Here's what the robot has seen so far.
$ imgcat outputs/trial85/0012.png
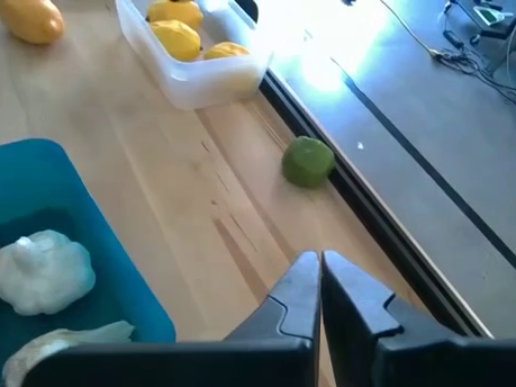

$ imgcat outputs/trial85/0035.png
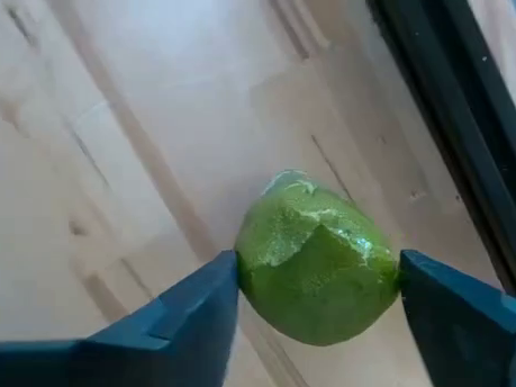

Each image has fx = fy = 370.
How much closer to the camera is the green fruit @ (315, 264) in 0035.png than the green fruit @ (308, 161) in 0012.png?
27 centimeters
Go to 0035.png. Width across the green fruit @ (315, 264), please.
around 5 centimeters
